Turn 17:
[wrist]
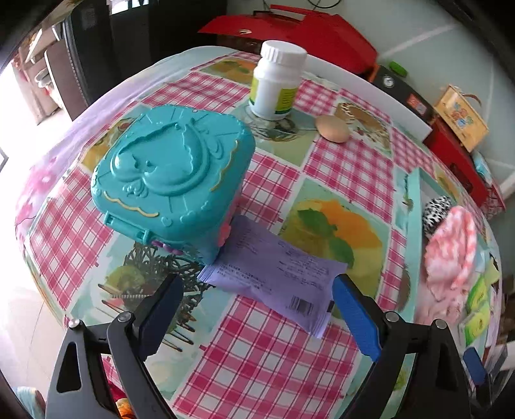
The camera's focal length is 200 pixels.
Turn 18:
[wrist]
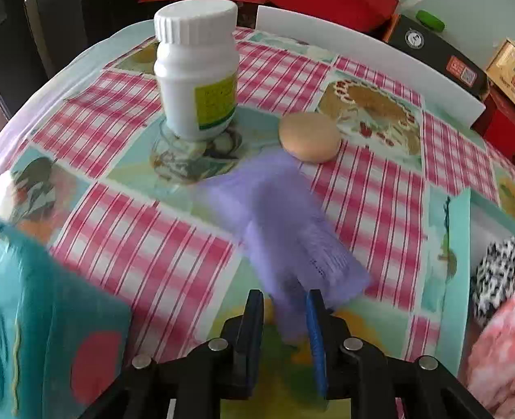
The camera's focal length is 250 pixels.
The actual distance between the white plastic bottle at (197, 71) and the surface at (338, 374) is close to 16.4 cm.
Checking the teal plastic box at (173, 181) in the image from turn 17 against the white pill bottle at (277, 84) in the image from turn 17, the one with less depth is the teal plastic box.
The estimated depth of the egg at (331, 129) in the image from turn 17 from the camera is 22.9 cm.
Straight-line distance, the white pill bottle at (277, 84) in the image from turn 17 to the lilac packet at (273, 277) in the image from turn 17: 19.9 cm.
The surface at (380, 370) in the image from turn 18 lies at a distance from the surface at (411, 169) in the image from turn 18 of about 19.1 cm.
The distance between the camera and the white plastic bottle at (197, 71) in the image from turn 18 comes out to 13.3 cm.
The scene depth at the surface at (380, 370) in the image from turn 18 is 5.5 cm.
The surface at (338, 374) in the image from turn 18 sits 6.3 cm from the camera.
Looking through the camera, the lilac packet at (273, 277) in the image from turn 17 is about 13.6 cm away.
